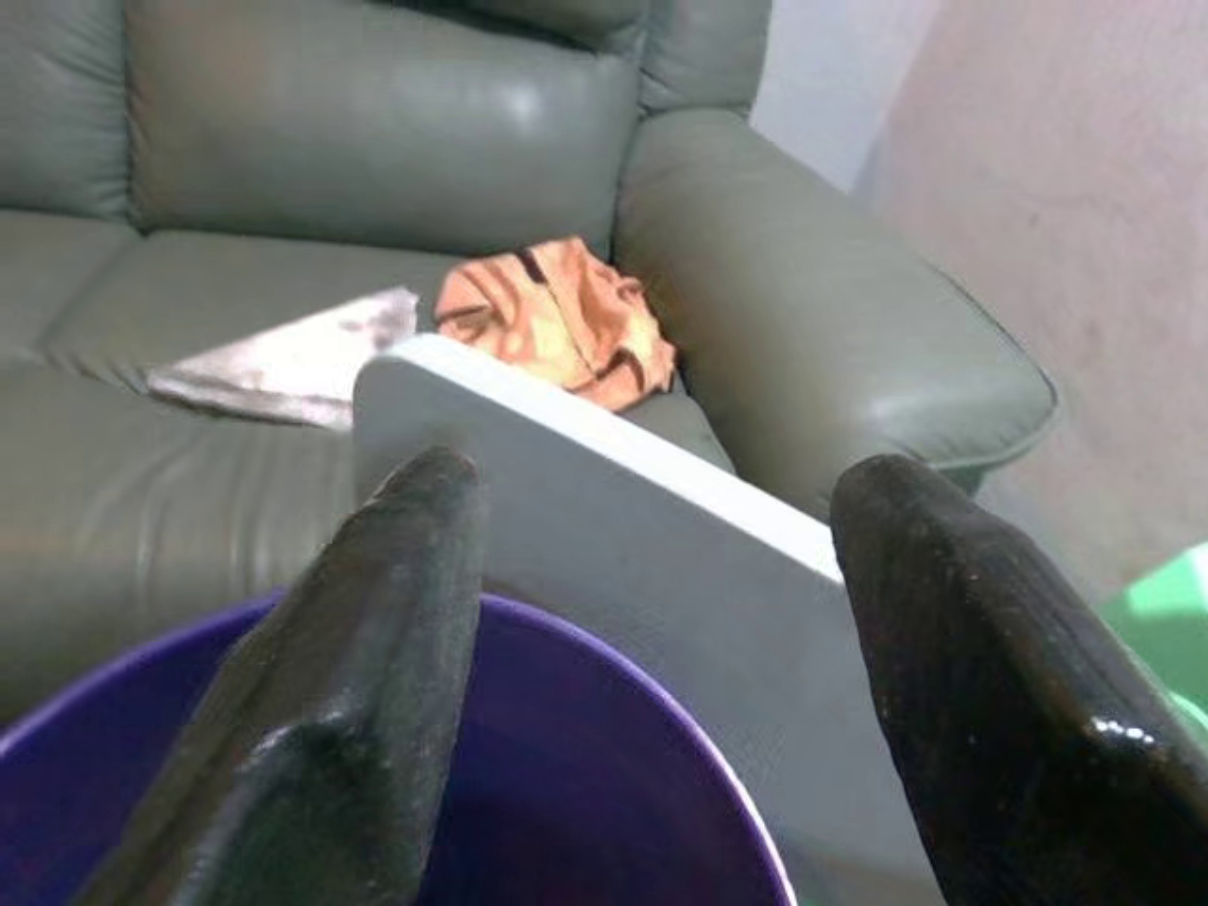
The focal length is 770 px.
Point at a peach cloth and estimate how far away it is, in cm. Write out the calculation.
Position in the image: (572, 321)
Edge pixels: (463, 265), (673, 359)
Apparent span = √((673 − 463)² + (359 − 265)²) = 230 px
Actual span ≈ 23.5 cm
Depth = focal length × actual span / apparent span = 770 × 23.5 / 230 = 78.7 cm
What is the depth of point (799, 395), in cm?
63.0
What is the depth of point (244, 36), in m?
0.812
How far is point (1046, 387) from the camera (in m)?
0.622
